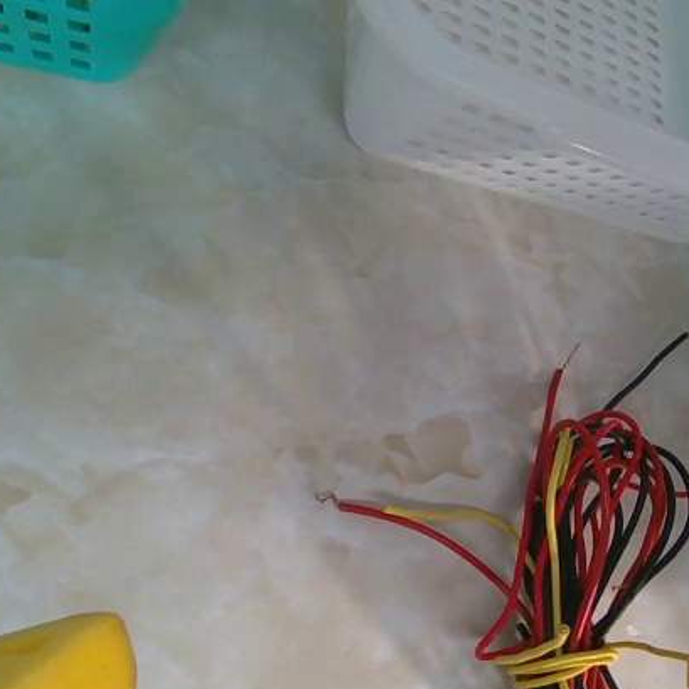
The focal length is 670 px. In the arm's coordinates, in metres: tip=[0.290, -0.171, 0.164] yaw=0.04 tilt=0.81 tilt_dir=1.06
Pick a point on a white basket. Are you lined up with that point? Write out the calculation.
White basket: pixel (637, 101)
Spot straight below the gripper: (211, 592)
Error right in the image ~ 0.195 m
Error up in the image ~ 0.247 m
Image right, in the arm's axes = (cos(yaw), sin(yaw)) = (cos(0.04), sin(0.04)) = (0.999, 0.040)
Image up, in the arm's axes = (-sin(yaw), cos(yaw)) = (-0.040, 0.999)
Move = error right * image right + error up * image up = 0.195 * (0.999, 0.040) + 0.247 * (-0.040, 0.999) = (0.185, 0.255) m
Goal = tip + move = (0.290, -0.171) + (0.185, 0.255) = (0.475, 0.084) m
Distance to move = sqrt(0.185**2 + 0.255**2) = 0.315 m
Lined up (within 0.02 m)? 0.315 >= 0.02, so no
